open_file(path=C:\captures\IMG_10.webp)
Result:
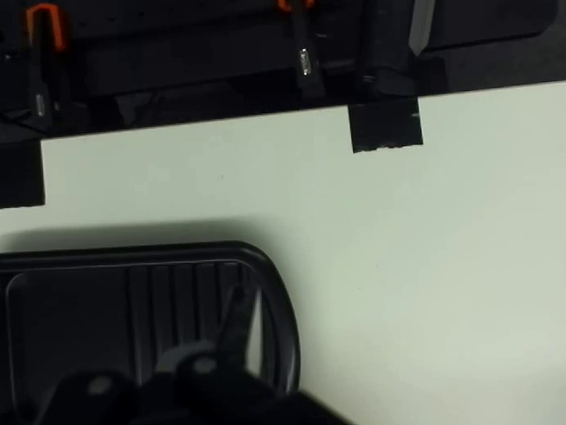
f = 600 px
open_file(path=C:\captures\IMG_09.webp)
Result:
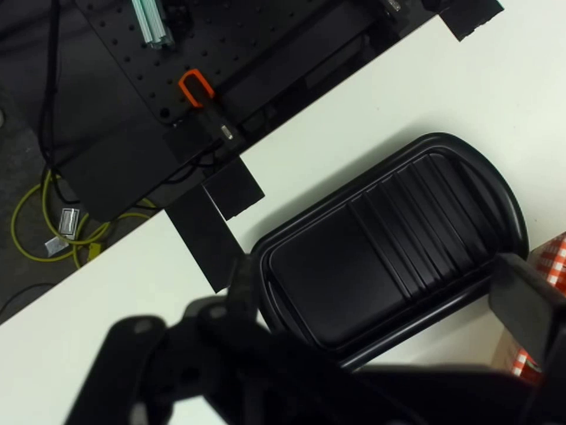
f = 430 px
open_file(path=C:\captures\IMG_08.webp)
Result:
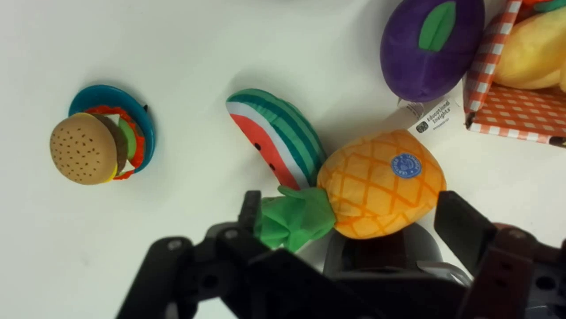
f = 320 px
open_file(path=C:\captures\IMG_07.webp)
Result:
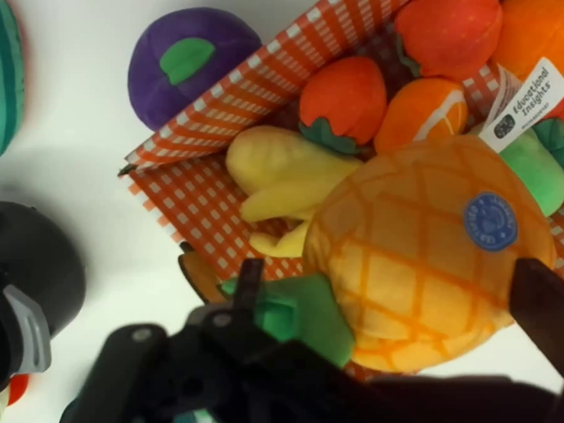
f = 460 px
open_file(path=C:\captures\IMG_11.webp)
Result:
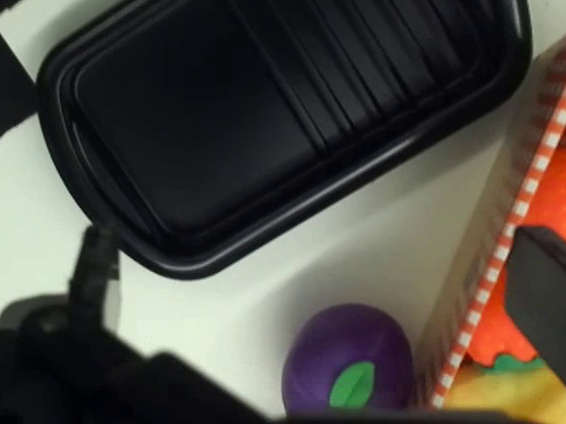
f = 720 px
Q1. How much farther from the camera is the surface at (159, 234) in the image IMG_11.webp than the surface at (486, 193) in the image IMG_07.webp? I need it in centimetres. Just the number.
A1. 26.2

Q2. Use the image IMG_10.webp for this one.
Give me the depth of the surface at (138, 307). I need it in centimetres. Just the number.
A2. 46.9

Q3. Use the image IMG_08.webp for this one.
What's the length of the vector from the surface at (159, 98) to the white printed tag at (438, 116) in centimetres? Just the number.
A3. 26.8

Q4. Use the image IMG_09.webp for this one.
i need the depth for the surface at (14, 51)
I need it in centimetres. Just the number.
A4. 54.0

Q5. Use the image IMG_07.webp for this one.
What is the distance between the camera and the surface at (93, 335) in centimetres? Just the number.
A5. 39.2

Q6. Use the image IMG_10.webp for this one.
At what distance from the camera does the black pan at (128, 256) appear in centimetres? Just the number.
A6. 45.3

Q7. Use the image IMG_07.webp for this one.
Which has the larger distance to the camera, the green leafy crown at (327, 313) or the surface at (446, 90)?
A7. surface at (446, 90)

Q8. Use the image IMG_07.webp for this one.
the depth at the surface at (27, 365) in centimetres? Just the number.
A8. 29.9

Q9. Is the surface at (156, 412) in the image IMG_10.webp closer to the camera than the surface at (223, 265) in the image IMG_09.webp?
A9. yes

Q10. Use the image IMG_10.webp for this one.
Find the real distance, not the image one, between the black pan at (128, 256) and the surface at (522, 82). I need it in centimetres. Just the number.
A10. 109.8

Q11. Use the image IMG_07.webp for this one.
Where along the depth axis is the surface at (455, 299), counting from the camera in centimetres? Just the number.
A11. 14.6

